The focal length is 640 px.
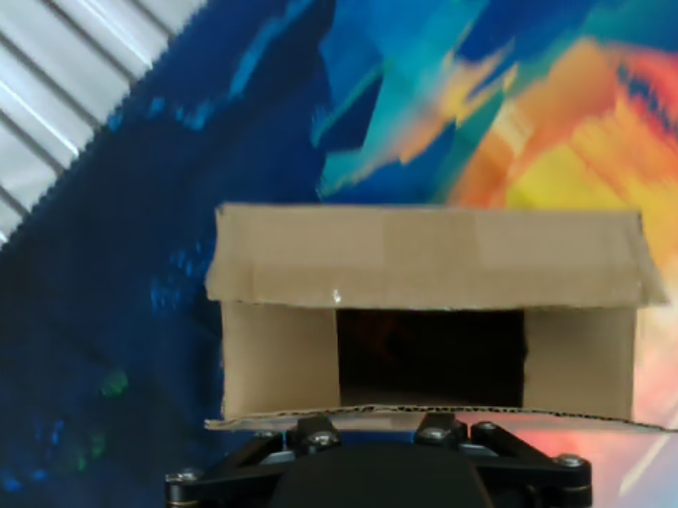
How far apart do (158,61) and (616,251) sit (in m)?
0.328

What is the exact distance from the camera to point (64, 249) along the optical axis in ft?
1.523

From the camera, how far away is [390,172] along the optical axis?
451 millimetres

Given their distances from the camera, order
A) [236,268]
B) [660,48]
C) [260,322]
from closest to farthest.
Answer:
[236,268]
[260,322]
[660,48]

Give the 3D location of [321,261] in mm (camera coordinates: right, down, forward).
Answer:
(-8, 4, 302)

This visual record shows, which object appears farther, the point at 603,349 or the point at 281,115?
the point at 281,115

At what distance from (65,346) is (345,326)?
201mm

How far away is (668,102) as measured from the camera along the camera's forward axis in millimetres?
438

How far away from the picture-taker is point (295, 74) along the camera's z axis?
0.449 meters

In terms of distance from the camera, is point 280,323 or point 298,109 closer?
point 280,323

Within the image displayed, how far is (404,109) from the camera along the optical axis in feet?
1.468

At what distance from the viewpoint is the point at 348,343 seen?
0.433 meters

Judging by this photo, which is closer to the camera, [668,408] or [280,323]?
[280,323]

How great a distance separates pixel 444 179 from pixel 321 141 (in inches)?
3.58

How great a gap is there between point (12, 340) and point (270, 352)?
9.67 inches

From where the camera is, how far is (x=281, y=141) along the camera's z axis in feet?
1.487

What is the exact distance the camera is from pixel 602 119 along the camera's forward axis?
0.442 m

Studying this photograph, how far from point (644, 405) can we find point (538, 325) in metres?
0.204

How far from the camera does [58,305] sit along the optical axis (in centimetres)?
46.7

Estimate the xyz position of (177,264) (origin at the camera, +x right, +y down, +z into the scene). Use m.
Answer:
(-0.114, 0.008, 0.462)

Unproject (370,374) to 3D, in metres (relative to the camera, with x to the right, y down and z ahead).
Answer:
(0.022, 0.082, 0.434)

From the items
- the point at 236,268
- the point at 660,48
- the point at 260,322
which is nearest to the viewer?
the point at 236,268

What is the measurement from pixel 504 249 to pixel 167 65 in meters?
0.280
